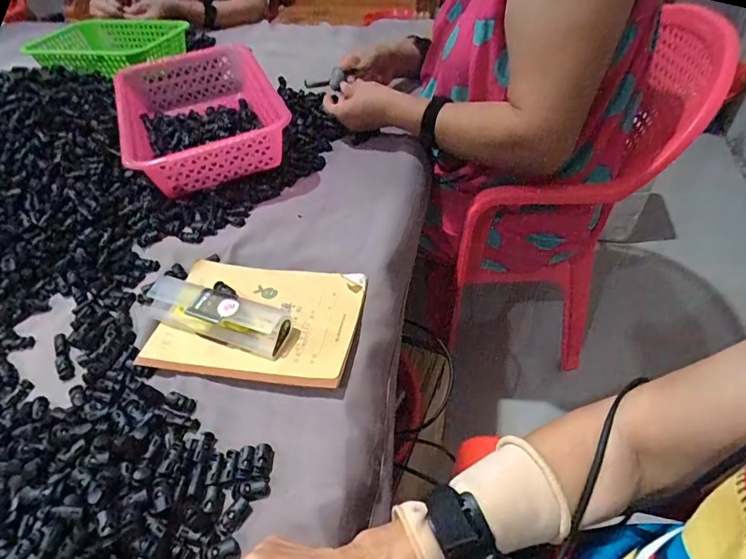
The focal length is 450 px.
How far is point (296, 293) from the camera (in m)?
0.46
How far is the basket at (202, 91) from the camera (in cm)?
65.4
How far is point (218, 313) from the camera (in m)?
0.44
